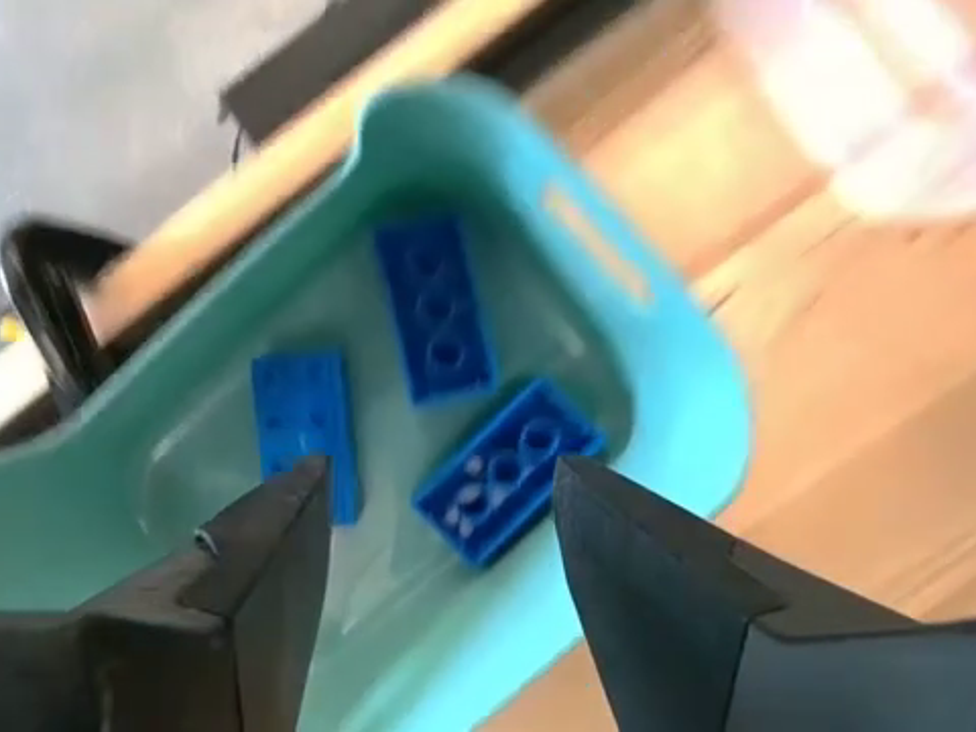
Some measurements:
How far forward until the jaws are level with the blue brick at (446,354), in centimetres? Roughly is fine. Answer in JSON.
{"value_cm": 12}
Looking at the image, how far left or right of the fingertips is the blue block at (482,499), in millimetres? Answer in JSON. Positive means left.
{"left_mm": -21}
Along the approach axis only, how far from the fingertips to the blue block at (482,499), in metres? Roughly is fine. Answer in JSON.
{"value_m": 0.11}
